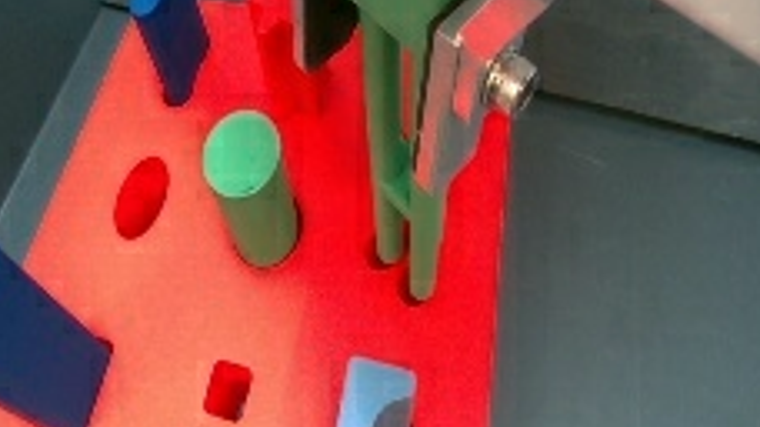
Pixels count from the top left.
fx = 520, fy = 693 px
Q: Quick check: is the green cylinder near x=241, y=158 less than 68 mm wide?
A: Yes
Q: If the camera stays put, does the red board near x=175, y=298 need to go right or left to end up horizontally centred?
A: right
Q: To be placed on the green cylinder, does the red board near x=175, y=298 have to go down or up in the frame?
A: up
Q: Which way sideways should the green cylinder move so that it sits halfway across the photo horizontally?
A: right
